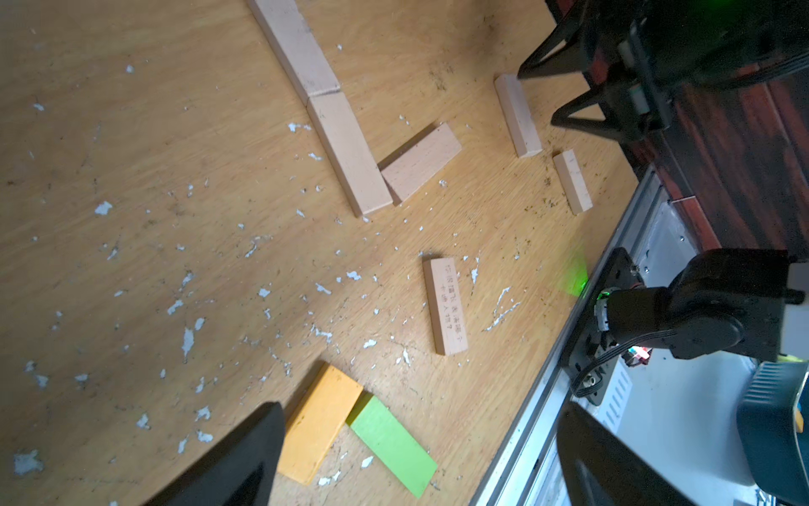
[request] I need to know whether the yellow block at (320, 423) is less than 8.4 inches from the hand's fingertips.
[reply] yep
